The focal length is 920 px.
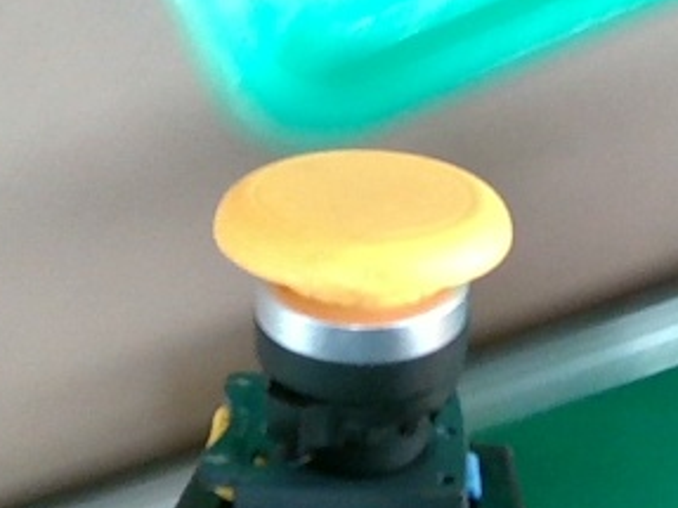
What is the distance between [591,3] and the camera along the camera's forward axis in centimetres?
23.1

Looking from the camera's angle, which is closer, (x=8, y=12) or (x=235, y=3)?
(x=235, y=3)

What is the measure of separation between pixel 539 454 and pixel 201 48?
144mm

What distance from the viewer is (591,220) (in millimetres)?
266

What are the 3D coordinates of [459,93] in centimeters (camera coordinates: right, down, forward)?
(3.5, -4.6, 25.9)

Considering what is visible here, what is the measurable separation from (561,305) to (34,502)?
0.175 metres

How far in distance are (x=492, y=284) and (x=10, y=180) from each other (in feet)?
0.476

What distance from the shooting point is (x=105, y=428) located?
0.295 meters

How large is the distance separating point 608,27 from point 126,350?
172 millimetres

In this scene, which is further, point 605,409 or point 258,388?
point 605,409

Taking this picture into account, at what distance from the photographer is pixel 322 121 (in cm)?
24.0

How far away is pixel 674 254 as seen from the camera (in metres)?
0.267

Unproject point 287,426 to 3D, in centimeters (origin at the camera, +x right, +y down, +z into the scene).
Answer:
(-0.7, 2.5, 13.6)

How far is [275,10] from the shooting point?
252 mm

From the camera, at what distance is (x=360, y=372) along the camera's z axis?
0.129 meters

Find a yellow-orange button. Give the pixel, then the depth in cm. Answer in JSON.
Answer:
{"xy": [364, 232], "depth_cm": 13.0}

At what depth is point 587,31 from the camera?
9.83 inches

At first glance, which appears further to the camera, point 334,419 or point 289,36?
point 289,36
